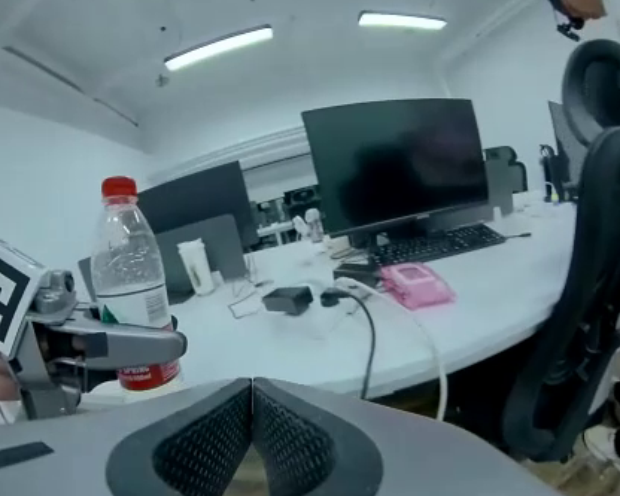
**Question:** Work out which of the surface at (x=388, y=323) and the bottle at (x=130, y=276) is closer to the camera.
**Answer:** bottle at (x=130, y=276)

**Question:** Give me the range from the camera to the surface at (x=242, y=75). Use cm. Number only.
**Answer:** 281

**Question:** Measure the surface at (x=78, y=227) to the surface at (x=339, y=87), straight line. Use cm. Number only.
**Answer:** 370

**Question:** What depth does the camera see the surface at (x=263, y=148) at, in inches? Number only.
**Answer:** 126

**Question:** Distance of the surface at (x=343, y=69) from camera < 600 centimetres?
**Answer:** Yes.

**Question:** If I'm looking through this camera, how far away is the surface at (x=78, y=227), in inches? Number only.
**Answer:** 54

